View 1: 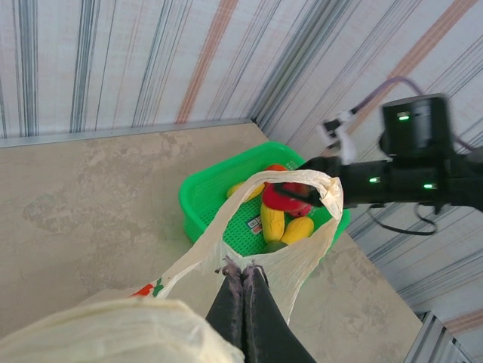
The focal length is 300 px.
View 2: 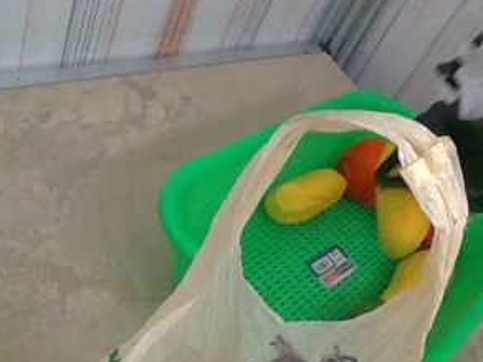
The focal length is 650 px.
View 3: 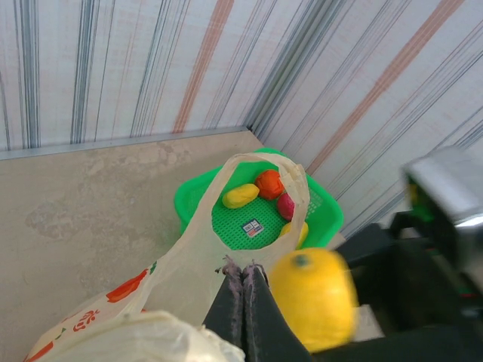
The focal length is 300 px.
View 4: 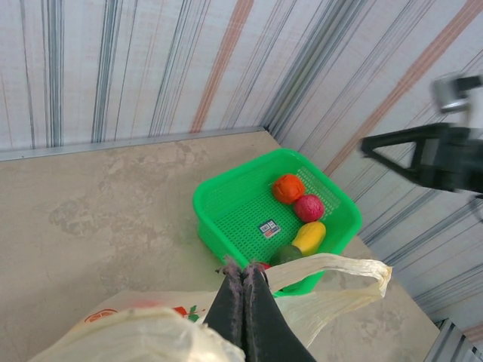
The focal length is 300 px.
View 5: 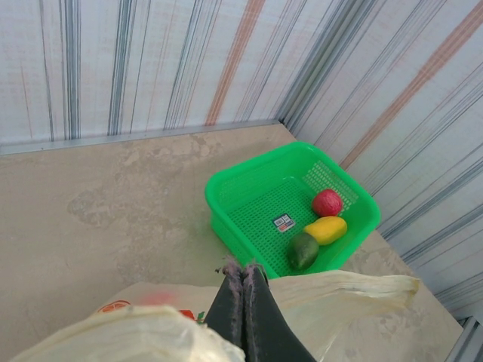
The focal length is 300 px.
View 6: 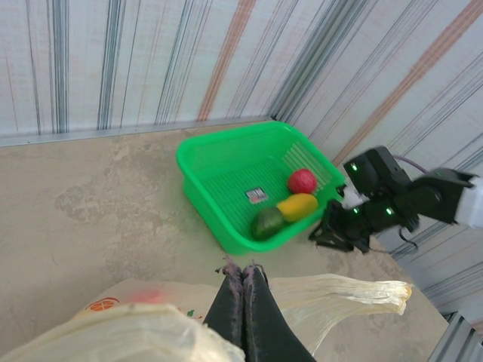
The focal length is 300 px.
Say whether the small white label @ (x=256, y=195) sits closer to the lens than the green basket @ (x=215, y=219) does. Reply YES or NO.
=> NO
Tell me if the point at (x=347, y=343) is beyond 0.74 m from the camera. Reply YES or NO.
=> NO
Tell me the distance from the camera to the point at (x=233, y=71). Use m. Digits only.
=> 0.754
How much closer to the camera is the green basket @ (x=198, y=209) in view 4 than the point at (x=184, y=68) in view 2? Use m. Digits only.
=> 0.303
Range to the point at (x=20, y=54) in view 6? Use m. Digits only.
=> 0.463
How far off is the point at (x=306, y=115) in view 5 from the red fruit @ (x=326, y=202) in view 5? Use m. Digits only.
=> 0.370
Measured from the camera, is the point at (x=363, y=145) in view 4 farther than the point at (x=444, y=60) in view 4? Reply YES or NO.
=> NO
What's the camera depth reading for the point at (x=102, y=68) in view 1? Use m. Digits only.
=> 0.554
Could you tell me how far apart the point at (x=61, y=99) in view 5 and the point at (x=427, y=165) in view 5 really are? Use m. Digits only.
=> 0.815
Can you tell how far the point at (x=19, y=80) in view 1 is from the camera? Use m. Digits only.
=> 0.484
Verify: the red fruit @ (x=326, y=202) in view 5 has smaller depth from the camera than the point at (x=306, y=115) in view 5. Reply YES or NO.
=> YES
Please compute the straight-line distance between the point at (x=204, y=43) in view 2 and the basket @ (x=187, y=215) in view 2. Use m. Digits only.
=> 0.371
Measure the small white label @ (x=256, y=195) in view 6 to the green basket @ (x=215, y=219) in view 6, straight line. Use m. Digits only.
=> 0.198
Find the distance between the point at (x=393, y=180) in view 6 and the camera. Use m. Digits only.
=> 0.436
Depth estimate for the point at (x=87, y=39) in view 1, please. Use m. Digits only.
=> 0.497
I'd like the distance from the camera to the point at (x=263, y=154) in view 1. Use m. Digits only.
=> 0.700
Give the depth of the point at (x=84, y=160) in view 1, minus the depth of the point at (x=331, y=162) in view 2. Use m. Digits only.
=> -0.179
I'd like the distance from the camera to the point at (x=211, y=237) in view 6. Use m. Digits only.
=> 0.565
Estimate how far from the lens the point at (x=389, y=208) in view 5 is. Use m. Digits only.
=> 0.795
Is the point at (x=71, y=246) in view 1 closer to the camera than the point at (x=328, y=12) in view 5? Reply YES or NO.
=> YES
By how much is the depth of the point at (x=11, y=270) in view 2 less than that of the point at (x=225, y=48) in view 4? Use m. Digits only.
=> 0.137
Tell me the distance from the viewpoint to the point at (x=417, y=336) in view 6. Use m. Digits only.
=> 0.608
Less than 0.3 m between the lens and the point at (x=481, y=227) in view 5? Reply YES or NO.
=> NO
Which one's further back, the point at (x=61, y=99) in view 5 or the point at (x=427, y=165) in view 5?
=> point at (x=427, y=165) in view 5
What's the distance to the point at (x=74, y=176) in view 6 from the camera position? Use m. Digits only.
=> 0.531
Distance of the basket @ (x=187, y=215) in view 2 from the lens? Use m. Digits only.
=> 0.557
